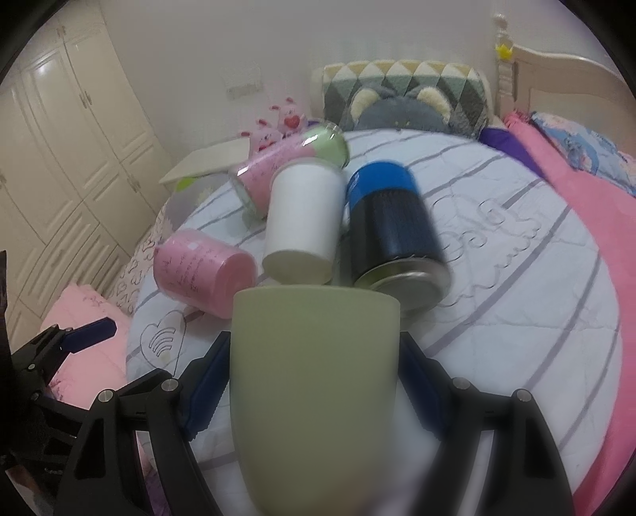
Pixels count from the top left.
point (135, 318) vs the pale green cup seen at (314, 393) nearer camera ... pale green cup seen at (314, 393)
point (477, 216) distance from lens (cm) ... 19.5
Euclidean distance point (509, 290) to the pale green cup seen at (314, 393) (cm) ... 16.7
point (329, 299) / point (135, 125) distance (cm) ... 204.4
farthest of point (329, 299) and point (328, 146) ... point (328, 146)
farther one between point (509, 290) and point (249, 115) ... point (249, 115)
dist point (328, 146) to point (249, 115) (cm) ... 124.8
